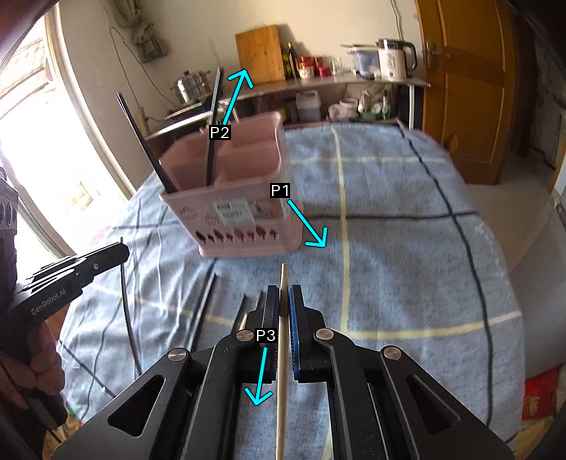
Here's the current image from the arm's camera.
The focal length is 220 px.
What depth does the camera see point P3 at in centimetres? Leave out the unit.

15.8

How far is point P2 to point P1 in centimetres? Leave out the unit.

153.0

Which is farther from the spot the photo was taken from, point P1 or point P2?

point P2

